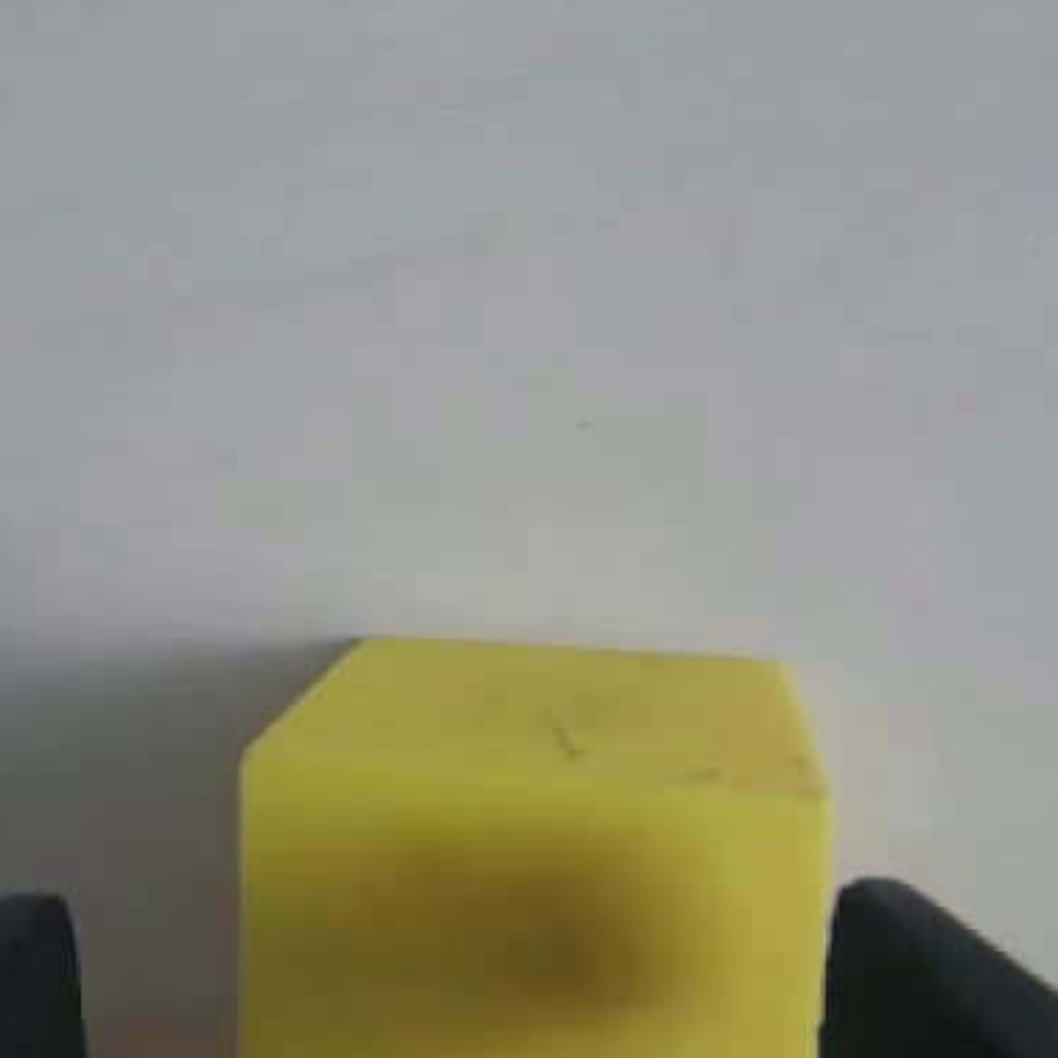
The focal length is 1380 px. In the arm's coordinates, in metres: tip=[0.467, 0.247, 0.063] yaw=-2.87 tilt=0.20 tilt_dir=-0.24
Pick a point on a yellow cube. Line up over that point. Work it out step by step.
Yellow cube: at (535, 863)
Spot straight below the gripper: (485, 882)
Gap right in the image ~ 0.005 m
Gap up in the image ~ 0.003 m
Image right, in the arm's axes = (cos(yaw), sin(yaw)) = (cos(-2.87), sin(-2.87)) = (-0.963, -0.268)
Image up, in the arm's axes = (-sin(yaw), cos(yaw)) = (0.268, -0.963)
Move = gap right * image right + gap up * image up = 0.005 * (-0.963, -0.268) + 0.003 * (0.268, -0.963) = (-0.004, -0.004) m
Goal = tip + move = (0.467, 0.247) + (-0.004, -0.004) = (0.463, 0.243) m
Length of the move = sqrt((-0.004)**2 + (-0.004)**2) = 0.006 m
Lined up before the move (within 0.02 m)? 0.006 < 0.02, so yes
